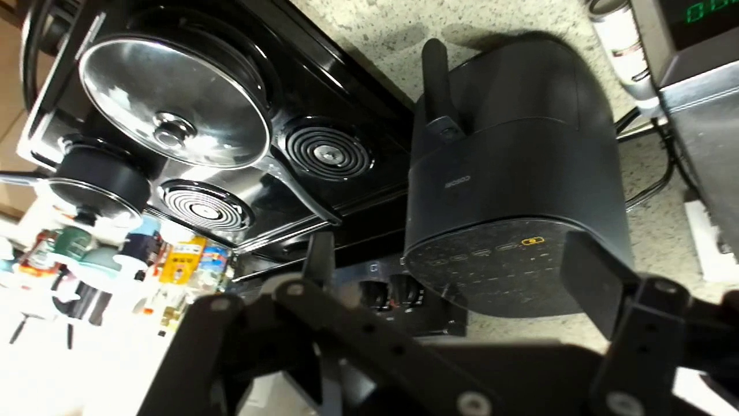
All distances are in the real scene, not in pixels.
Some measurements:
d(point (358, 136), point (190, 149)): 27.9 centimeters
farther of point (295, 251) and point (92, 181): point (295, 251)
point (358, 136) behind point (718, 329) (depth): 62.1 centimeters
point (530, 258) depth from viewpoint: 49.4 centimeters
